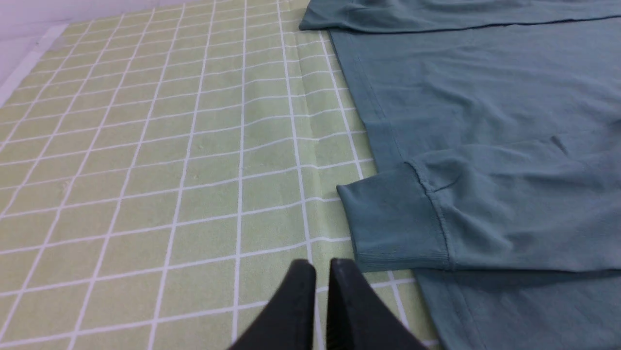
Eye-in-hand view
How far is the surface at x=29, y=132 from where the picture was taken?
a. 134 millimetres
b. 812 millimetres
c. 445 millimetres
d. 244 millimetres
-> c.
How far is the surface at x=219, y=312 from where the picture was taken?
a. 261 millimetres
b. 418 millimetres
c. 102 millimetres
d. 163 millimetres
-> a.
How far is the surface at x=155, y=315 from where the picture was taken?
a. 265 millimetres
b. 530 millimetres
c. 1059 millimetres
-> a.
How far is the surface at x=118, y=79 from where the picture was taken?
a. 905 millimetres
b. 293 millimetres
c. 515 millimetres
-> c.
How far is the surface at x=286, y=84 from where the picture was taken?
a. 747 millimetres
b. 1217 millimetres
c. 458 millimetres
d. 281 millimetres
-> c.
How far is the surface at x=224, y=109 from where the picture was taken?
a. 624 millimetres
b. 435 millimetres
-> b.
